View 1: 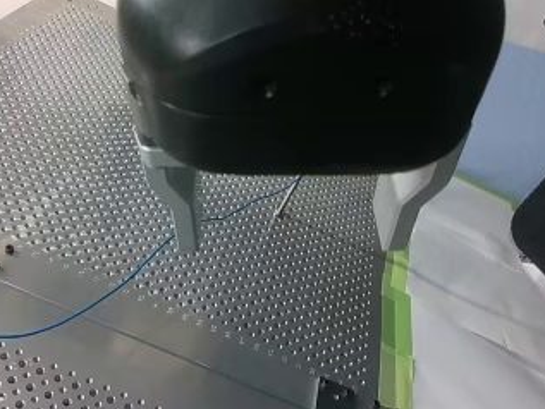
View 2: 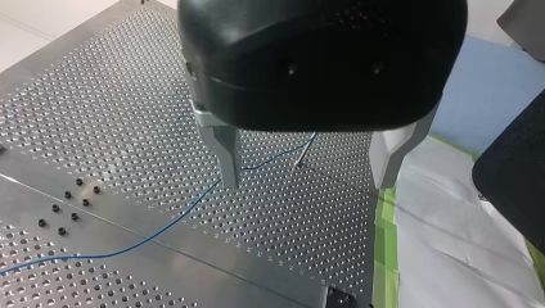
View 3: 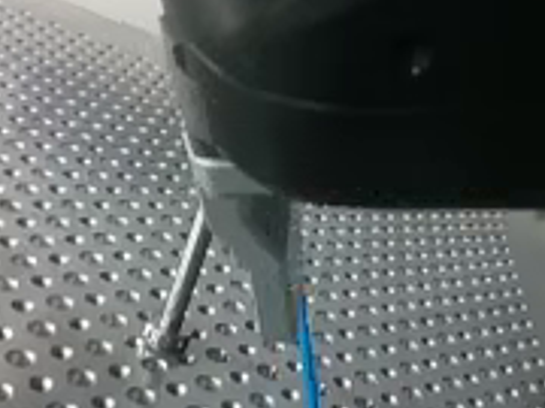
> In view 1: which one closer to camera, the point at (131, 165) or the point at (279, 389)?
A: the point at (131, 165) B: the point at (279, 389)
B
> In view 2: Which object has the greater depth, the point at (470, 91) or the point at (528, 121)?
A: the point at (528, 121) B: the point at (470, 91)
B
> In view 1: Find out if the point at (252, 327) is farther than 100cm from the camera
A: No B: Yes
A
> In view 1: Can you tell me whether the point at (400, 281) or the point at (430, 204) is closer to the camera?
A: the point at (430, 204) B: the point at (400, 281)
B
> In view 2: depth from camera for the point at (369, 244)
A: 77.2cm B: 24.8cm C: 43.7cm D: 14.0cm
A
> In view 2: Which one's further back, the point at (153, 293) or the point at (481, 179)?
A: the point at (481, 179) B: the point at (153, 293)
A
